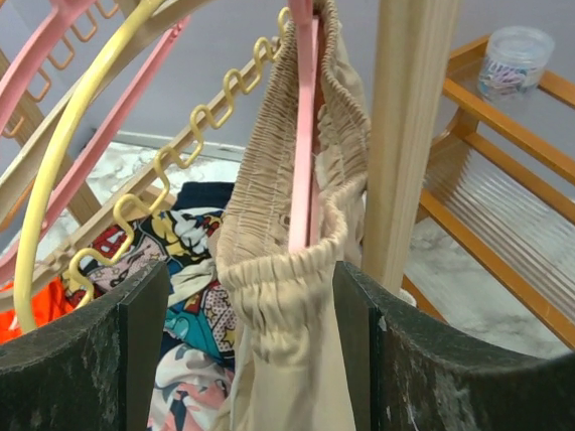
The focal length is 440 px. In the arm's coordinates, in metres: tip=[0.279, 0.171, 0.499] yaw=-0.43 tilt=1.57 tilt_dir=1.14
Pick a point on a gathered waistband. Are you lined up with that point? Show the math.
Gathered waistband: at (288, 303)
Going straight down, the gripper lands at: (260, 293)
Gap right in the image ≈ 0.010 m
Gap up in the image ≈ -0.005 m
Image right, in the arm's axes = (cos(yaw), sin(yaw)) = (cos(-0.43), sin(-0.43)) = (0.909, -0.417)
Image up, in the arm's axes = (-sin(yaw), cos(yaw)) = (0.417, 0.909)
Move = gap right · image right + gap up · image up = 0.010 · (0.909, -0.417) + (-0.005) · (0.417, 0.909) = (0.007, -0.009) m
Goal = tip + move = (0.279, 0.171) + (0.007, -0.009) = (0.286, 0.162) m
Length of the move = √(0.007² + (-0.009)²) = 0.011 m
Lined up (within 0.02 m)? 0.011 < 0.02, so yes
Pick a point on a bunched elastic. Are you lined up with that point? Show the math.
Bunched elastic: at (249, 278)
Going straight down, the gripper lands at: (260, 293)
Gap right in the image ≈ -0.004 m
Gap up in the image ≈ 0.007 m
Image right, in the arm's axes = (cos(yaw), sin(yaw)) = (cos(-0.43), sin(-0.43)) = (0.909, -0.417)
Image up, in the arm's axes = (-sin(yaw), cos(yaw)) = (0.417, 0.909)
Move = gap right · image right + gap up · image up = -0.004 · (0.909, -0.417) + 0.007 · (0.417, 0.909) = (-0.001, 0.008) m
Goal = tip + move = (0.279, 0.171) + (-0.001, 0.008) = (0.278, 0.179) m
Length of the move = √((-0.001)² + 0.008²) = 0.008 m
Lined up (within 0.02 m)? 0.008 < 0.02, so yes
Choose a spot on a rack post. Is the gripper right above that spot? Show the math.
Rack post: at (412, 123)
Going straight down, the gripper lands at: (260, 293)
Gap right in the image ≈ 0.070 m
Gap up in the image ≈ 0.074 m
Image right, in the arm's axes = (cos(yaw), sin(yaw)) = (cos(-0.43), sin(-0.43)) = (0.909, -0.417)
Image up, in the arm's axes = (-sin(yaw), cos(yaw)) = (0.417, 0.909)
Move = gap right · image right + gap up · image up = 0.070 · (0.909, -0.417) + 0.074 · (0.417, 0.909) = (0.094, 0.038) m
Goal = tip + move = (0.279, 0.171) + (0.094, 0.038) = (0.373, 0.209) m
Length of the move = √(0.094² + 0.038²) = 0.101 m
Lined up (within 0.02 m)? 0.101 ≥ 0.02, so no
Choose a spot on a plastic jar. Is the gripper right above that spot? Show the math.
Plastic jar: at (515, 58)
Going straight down, the gripper lands at: (260, 293)
Gap right in the image ≈ 0.234 m
Gap up in the image ≈ 0.312 m
Image right, in the arm's axes = (cos(yaw), sin(yaw)) = (cos(-0.43), sin(-0.43)) = (0.909, -0.417)
Image up, in the arm's axes = (-sin(yaw), cos(yaw)) = (0.417, 0.909)
Move = gap right · image right + gap up · image up = 0.234 · (0.909, -0.417) + 0.312 · (0.417, 0.909) = (0.343, 0.186) m
Goal = tip + move = (0.279, 0.171) + (0.343, 0.186) = (0.622, 0.357) m
Length of the move = √(0.343² + 0.186²) = 0.390 m
Lined up (within 0.02 m)? 0.390 ≥ 0.02, so no
